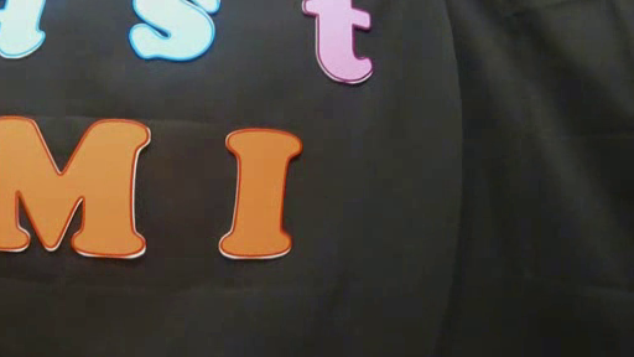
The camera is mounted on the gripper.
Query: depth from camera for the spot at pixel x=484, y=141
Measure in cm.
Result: about 101.8 centimeters
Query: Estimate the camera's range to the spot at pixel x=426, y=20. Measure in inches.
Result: about 41.8 inches
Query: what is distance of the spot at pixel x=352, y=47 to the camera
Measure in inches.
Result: about 37.0 inches
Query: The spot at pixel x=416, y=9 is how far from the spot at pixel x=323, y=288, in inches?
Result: about 35.1 inches
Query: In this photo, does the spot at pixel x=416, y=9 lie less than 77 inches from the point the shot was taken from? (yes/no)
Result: yes
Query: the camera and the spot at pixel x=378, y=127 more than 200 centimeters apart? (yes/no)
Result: no
